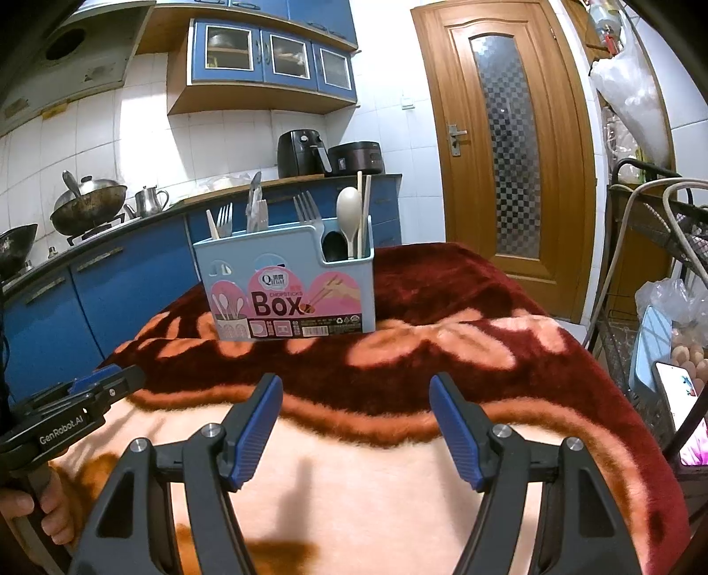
- How far does the blue utensil box at (288, 283) sit from the dark ladle at (333, 246)? (Unit: cm) Number only.
= 7.1
- Depth estimate for the pale spoon at (348, 208), please. (Unit: cm) Number only.
= 27.3
- Find the distance between the dark ladle at (333, 246) and the camera. (Unit: cm) Number only.
= 28.9
- How far back is pixel (448, 244) relative to pixel (548, 432), as seen by the camera? (Unit: cm) Number only.
= 37.5
